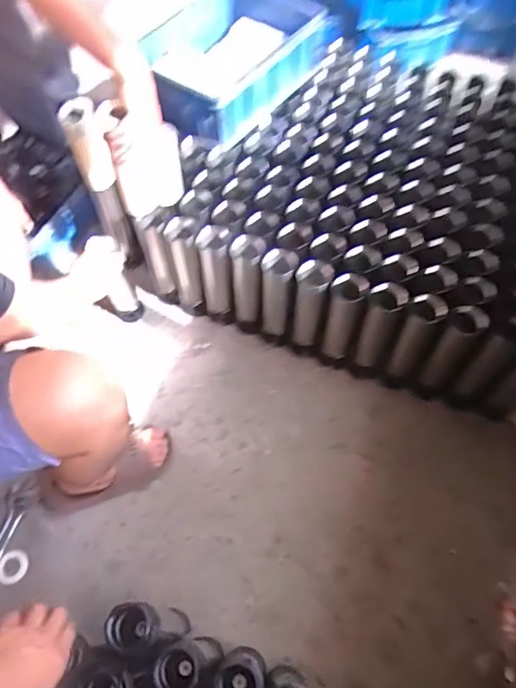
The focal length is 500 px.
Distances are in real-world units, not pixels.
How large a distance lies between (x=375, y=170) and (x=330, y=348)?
0.433 m

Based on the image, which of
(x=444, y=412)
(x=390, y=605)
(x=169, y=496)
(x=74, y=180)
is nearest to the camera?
(x=390, y=605)

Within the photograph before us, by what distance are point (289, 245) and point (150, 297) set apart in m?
0.427

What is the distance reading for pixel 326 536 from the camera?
104.1 centimetres

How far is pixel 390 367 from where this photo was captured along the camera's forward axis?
1.156 m

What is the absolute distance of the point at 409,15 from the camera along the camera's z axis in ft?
5.870

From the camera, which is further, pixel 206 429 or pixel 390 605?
pixel 206 429

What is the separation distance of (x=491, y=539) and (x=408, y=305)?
1.650ft

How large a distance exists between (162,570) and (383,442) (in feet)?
1.800

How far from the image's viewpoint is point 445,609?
983mm

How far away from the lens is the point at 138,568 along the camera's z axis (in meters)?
1.024

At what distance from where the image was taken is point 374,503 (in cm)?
106.8

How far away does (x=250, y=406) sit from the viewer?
3.949ft

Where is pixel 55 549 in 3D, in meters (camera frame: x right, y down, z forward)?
(-0.414, 0.421, 1.030)

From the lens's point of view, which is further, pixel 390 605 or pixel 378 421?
pixel 378 421

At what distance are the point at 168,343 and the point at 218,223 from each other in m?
0.344

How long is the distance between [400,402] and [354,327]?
0.807ft

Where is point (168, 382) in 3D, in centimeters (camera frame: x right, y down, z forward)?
(-21.7, 9.2, 121.7)

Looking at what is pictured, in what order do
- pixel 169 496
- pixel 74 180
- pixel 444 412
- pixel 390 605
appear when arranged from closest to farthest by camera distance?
pixel 390 605
pixel 169 496
pixel 444 412
pixel 74 180

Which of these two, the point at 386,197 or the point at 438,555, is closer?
the point at 438,555

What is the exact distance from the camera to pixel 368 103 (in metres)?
1.350

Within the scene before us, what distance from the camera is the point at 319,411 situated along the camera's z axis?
1199 millimetres

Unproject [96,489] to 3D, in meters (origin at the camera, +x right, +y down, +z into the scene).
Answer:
(-0.337, 0.304, 1.054)
